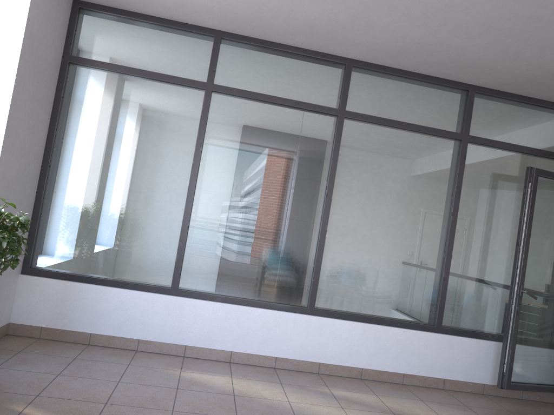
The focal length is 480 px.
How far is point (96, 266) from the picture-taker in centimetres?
413

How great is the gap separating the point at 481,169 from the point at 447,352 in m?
1.76

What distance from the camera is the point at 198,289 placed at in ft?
13.9

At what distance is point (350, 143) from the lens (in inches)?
176

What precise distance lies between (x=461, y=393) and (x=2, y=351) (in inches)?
153

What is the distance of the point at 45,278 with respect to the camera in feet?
13.2

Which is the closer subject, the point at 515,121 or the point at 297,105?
the point at 297,105

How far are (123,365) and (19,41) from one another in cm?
246

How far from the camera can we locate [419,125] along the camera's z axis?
4538 mm

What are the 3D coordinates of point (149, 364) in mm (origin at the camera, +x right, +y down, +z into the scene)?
(-1008, 1239, 3781)

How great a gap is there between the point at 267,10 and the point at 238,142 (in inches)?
45.1

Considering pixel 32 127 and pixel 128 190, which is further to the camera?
pixel 128 190

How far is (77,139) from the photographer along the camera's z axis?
414cm

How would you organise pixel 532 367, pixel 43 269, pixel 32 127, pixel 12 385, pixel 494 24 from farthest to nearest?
pixel 532 367 > pixel 43 269 > pixel 32 127 > pixel 494 24 > pixel 12 385

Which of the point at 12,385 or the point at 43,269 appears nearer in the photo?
the point at 12,385

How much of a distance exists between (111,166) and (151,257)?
863mm

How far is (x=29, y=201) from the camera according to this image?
155 inches

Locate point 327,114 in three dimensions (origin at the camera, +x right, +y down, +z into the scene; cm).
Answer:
(46, -86, 444)

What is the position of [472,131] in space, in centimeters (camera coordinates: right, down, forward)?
(189, -74, 464)

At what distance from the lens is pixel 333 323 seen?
4.33 meters

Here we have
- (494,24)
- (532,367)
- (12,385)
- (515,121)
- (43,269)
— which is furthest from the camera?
(515,121)

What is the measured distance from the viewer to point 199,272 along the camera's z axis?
4242mm

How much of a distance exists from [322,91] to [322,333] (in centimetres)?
221
